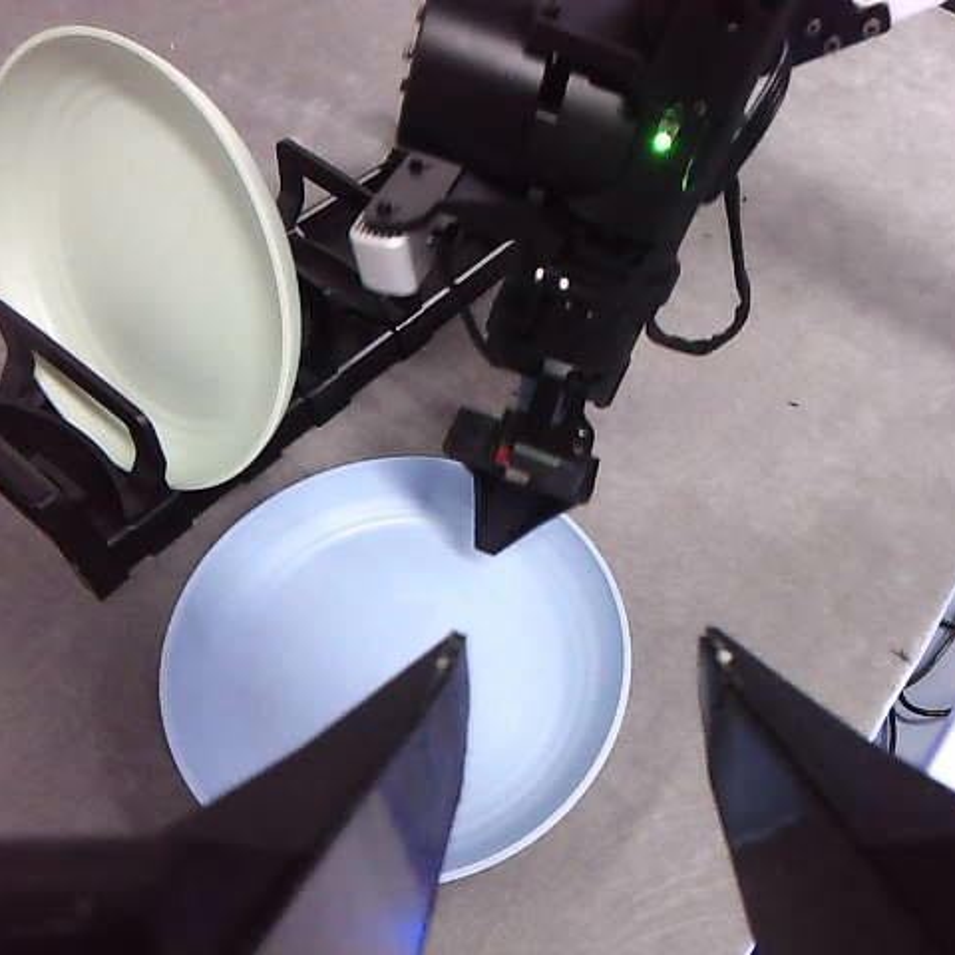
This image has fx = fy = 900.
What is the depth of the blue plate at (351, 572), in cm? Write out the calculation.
Actual span ~ 19.9 cm
Edge pixels: (188, 586), (617, 726)
Span in the image = sqrt((617 - 188)**2 + (726 - 586)**2) = 451 px
Depth = focal length * actual span / span in the image = 900 * 19.9 / 451 = 39.7 cm
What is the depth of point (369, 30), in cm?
69.6
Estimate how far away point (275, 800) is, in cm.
8.4
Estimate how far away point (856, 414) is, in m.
0.533
